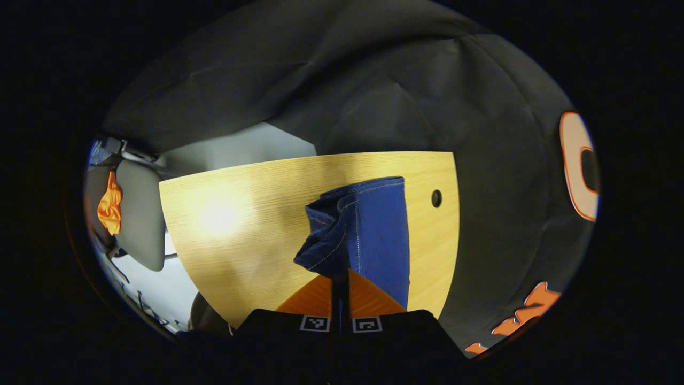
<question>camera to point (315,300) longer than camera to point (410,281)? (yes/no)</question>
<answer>no</answer>
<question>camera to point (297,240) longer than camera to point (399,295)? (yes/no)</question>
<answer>no</answer>
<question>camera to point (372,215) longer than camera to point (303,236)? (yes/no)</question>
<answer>yes</answer>
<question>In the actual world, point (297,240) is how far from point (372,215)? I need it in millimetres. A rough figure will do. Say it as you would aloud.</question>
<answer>one hundred seventy-three millimetres</answer>
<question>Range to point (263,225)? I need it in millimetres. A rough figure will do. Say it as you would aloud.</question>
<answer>two hundred eighty millimetres</answer>
